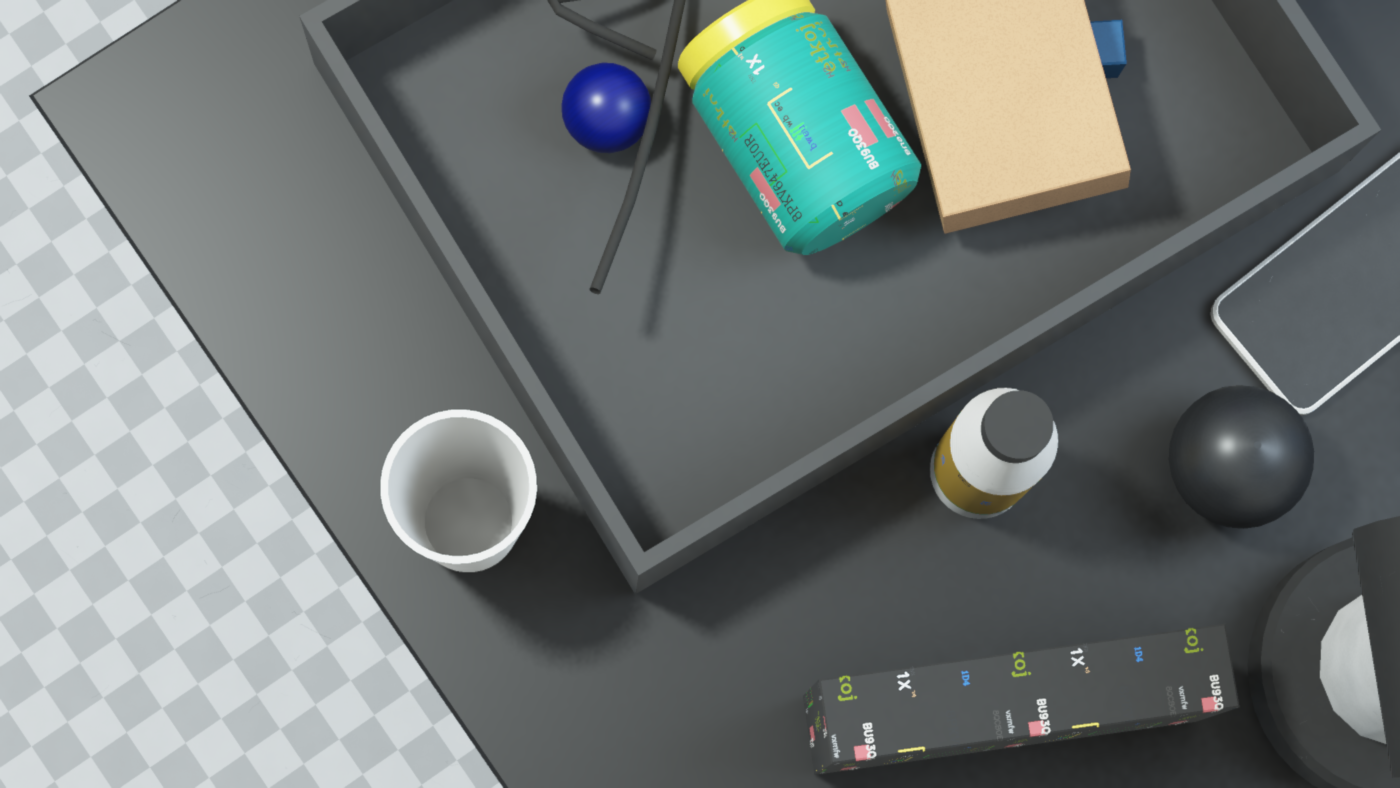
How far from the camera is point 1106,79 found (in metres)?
1.407

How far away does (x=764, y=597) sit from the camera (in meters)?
1.358

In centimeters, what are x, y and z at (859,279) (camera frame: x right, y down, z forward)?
(7.6, -5.5, 138.4)

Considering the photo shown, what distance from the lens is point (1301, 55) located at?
1.352 metres

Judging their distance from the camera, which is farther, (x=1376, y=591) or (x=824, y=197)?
(x=824, y=197)

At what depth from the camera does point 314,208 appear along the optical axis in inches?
54.44

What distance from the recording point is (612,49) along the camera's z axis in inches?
55.12

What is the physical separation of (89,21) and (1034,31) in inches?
38.89

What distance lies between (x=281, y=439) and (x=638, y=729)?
21.6 cm

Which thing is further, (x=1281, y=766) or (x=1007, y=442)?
(x=1281, y=766)

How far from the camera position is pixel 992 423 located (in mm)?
1246

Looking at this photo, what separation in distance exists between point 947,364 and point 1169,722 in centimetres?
19.9

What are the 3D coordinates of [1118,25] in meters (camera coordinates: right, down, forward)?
(0.201, -0.177, 1.386)

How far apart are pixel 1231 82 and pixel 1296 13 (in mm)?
74

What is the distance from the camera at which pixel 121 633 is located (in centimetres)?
204.8

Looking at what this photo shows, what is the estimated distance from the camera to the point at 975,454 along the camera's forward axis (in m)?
1.270

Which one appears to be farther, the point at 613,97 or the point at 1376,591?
the point at 613,97
